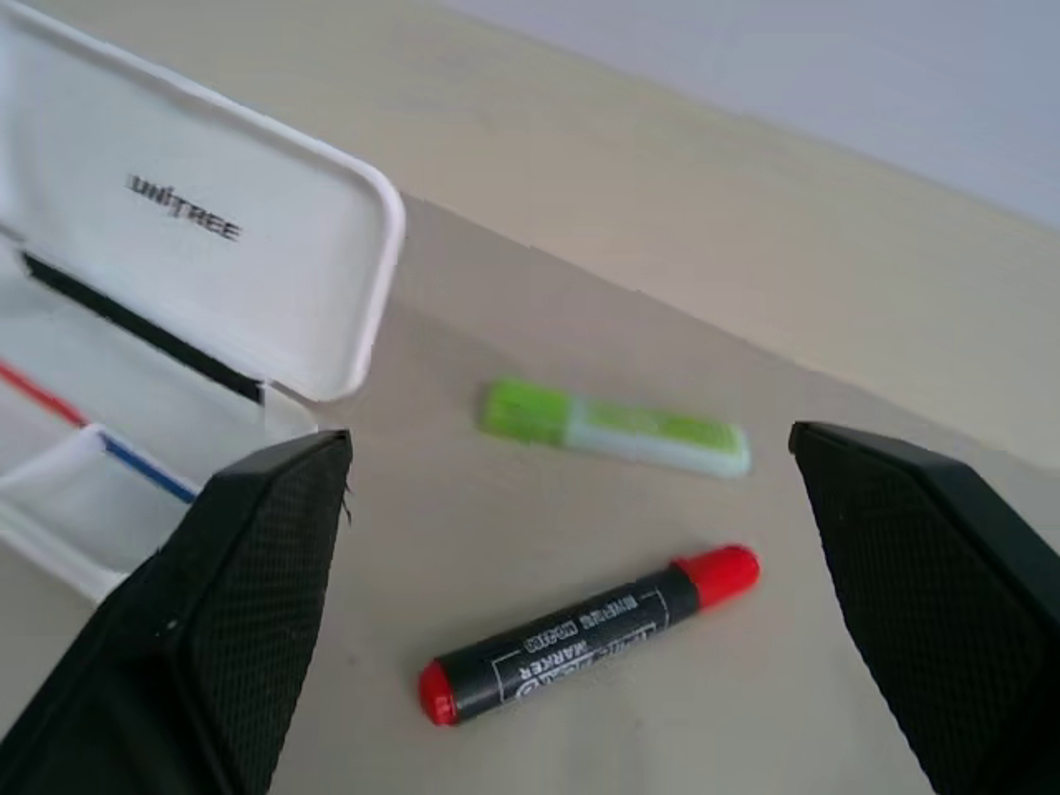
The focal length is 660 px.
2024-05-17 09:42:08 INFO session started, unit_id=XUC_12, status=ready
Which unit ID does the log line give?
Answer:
The log line gives the unit ID XUC_12.
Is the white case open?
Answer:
Yes, the white case is open.
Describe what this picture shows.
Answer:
Between two black gripper fingers, a green highlighter and a black marker with red ends lie on a pale surface beside an open white case with UNITREE printed inside its lid.
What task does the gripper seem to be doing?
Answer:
It seems to be picking up pens, perhaps to put them into the open white case.
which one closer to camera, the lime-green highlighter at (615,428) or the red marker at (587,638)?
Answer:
The red marker.
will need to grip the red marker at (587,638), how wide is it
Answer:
1.9 centimetres.
